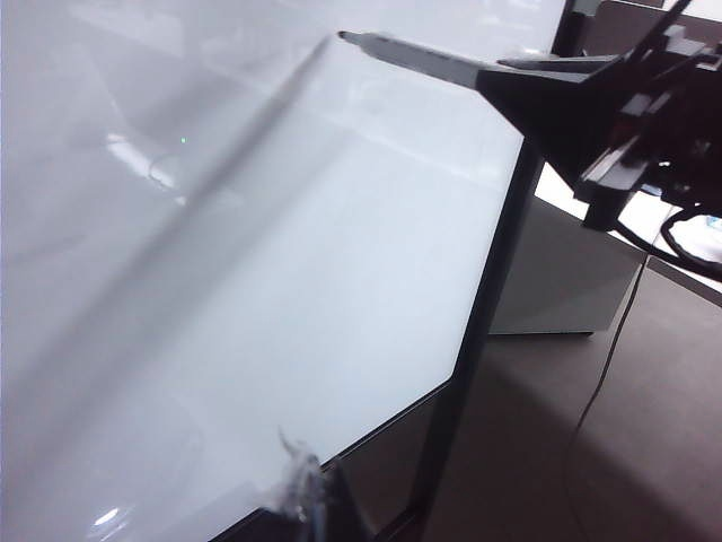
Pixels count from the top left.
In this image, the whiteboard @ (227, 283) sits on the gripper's left.
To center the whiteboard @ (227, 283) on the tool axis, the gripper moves 96 mm left and 105 mm down.
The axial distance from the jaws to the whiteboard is 250 mm.
